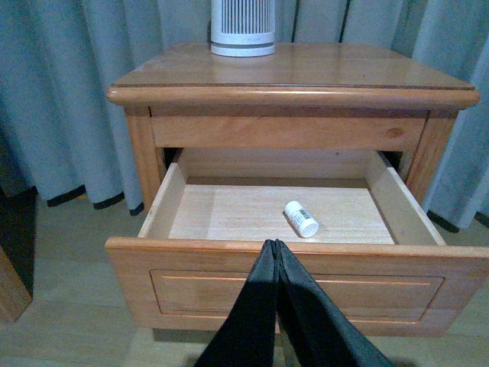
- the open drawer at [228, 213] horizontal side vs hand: left
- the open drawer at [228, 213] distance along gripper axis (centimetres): 32
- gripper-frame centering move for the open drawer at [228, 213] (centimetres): 3 left, 21 down
